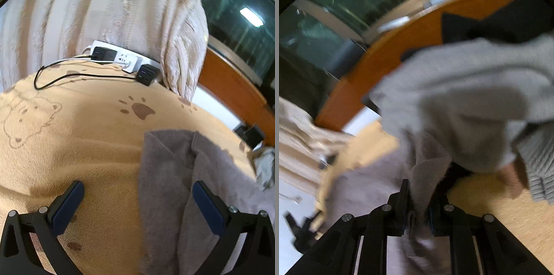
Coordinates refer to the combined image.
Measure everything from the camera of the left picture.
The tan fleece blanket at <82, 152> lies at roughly 13.0 cm from the camera.
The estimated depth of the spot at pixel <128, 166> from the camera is 13.8 cm.
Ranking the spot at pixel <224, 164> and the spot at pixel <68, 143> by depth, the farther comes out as the spot at pixel <224, 164>.
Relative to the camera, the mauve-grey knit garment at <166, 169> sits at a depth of 13.1 cm.
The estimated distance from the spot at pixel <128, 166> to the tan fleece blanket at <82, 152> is 5.3 cm.
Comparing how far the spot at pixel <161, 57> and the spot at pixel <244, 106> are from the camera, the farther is the spot at pixel <244, 106>.
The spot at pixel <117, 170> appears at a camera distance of 13.1 cm.
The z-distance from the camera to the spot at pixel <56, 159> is 11.3 cm.
